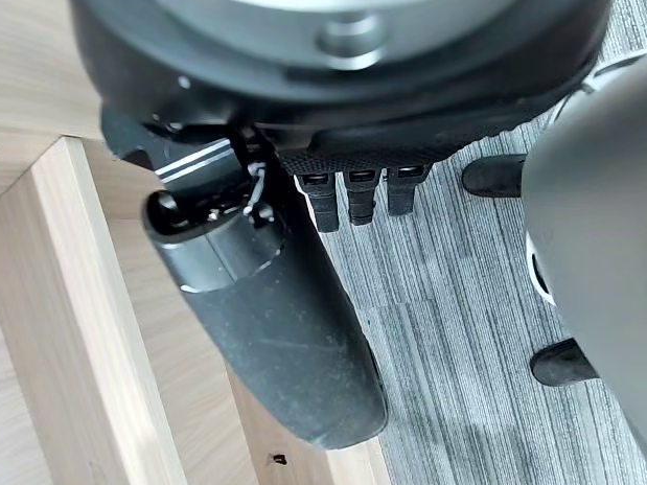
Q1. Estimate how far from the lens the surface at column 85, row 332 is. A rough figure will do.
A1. ~13 inches

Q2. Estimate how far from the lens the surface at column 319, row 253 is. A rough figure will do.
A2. ~3 inches

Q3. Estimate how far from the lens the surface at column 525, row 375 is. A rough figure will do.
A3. ~23 inches

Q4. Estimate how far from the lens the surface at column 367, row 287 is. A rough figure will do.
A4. ~27 inches

